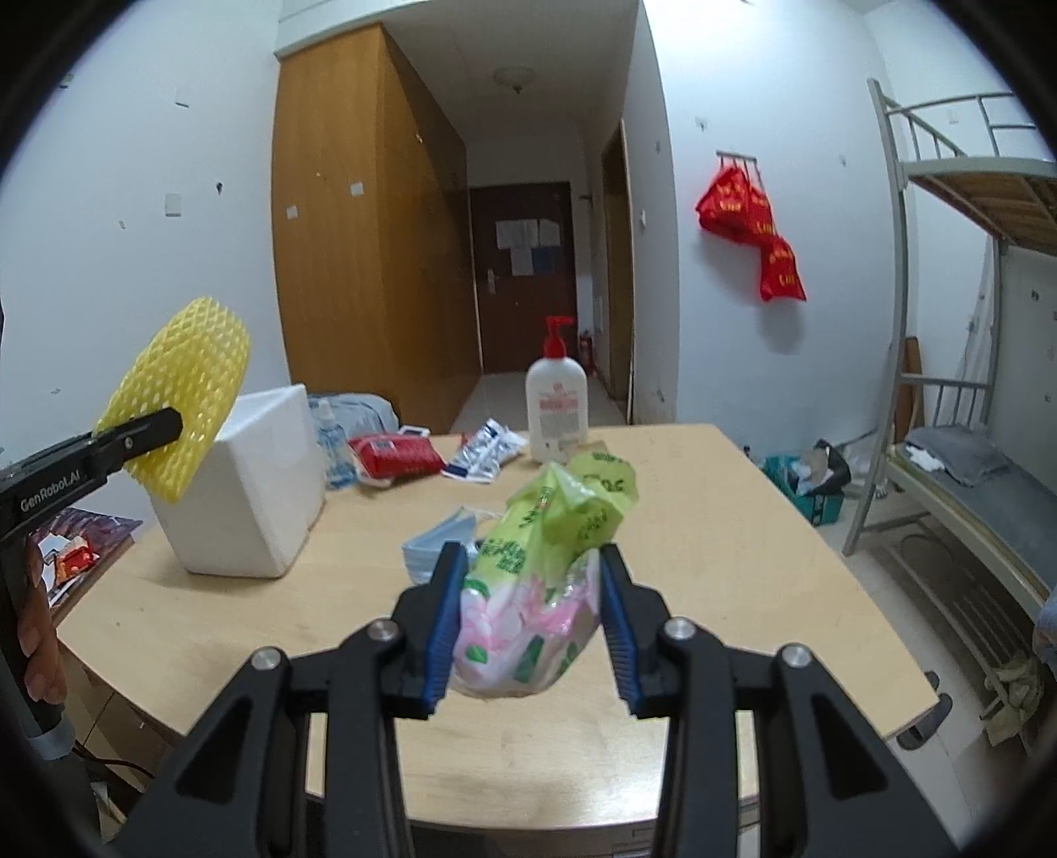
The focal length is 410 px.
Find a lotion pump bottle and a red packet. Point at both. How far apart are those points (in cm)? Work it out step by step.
Lotion pump bottle: pixel (557, 396), depth: about 52.1 cm
Red packet: pixel (397, 456), depth: about 51.9 cm
Difference across the image: about 22.5 cm
Depth difference = 52.1 - 51.9 = 0.2 cm
Straight-line distance = sqrt(difference across the image^2 + depth difference^2) = sqrt(22.5^2 + 0.2^2) = 22.5 cm
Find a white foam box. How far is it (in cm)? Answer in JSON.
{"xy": [257, 489], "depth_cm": 32.8}
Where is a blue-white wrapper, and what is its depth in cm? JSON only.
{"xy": [486, 449], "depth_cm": 57.2}
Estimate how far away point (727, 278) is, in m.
1.456
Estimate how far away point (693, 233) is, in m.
1.394
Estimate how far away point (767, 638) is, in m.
0.255
